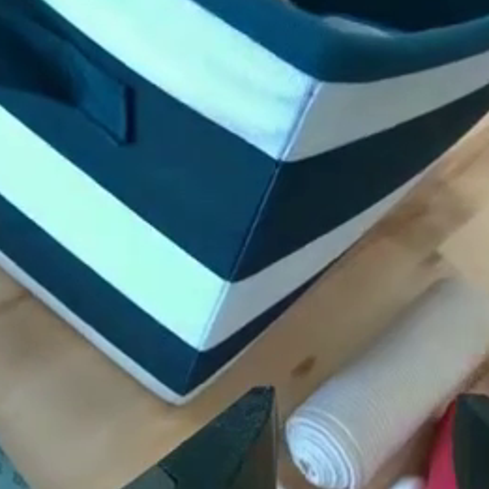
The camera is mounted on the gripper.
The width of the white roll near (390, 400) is 5.0 cm.
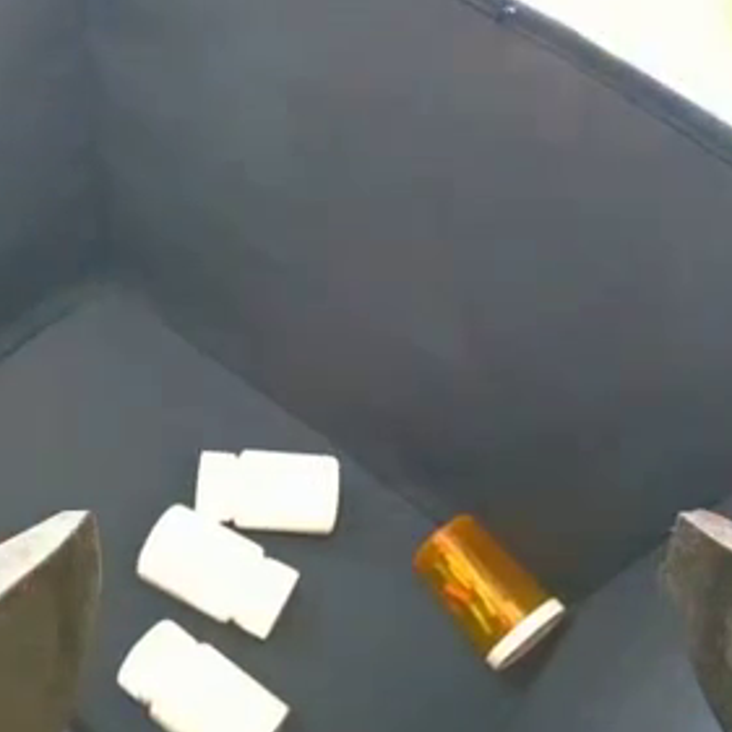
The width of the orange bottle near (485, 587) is 4.3 cm.
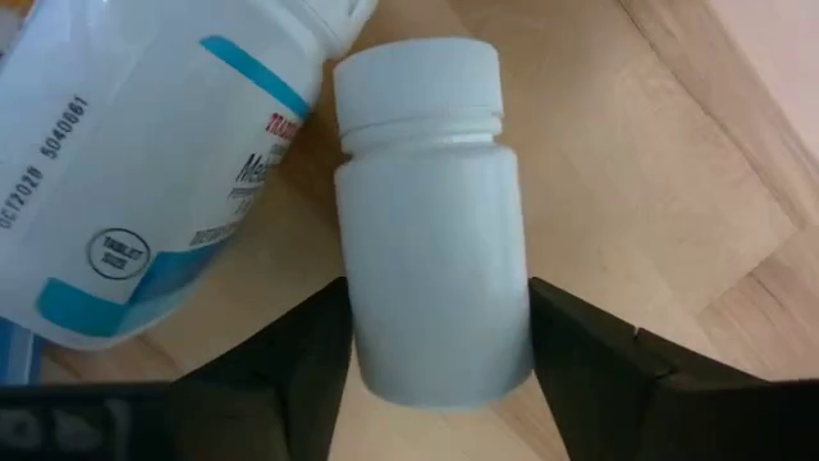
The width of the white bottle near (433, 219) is 4.0 cm.
